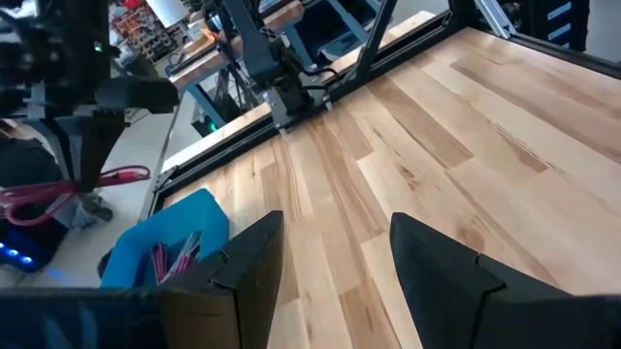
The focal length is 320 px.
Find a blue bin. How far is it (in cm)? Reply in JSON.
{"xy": [195, 214], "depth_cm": 53.0}
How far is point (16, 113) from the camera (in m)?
0.304
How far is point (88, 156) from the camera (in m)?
0.293
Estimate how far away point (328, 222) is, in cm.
42.7
